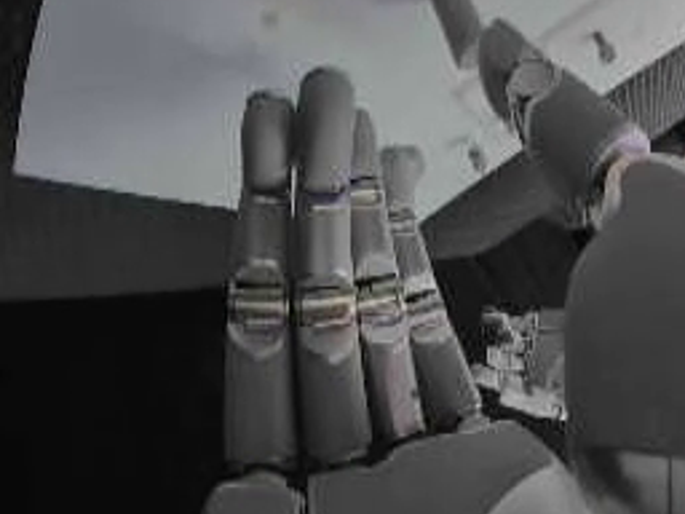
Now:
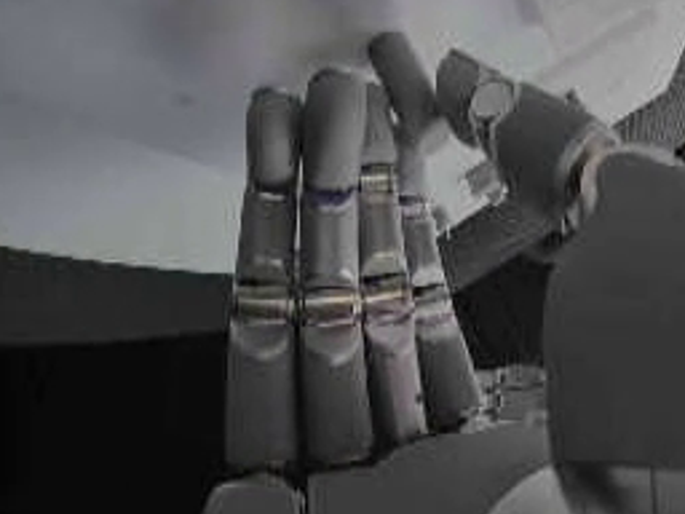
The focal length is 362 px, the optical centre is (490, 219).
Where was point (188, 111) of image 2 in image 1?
[260, 37]
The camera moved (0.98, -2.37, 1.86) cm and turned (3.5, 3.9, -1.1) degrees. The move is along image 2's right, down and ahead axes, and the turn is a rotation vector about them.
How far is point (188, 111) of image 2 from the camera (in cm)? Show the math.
Same point in image 1: (260, 37)
Lens distortion: too large to triangulate
Depth ≈ 10.9 cm
